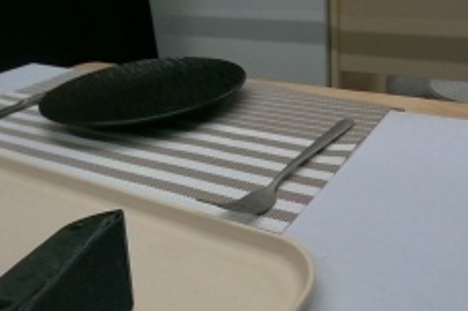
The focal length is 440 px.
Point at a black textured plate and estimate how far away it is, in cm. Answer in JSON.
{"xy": [141, 92], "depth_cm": 47.7}
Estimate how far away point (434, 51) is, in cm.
132.9
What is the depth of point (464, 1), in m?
1.22
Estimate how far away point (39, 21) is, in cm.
111.9
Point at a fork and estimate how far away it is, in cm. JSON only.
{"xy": [255, 204], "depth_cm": 28.8}
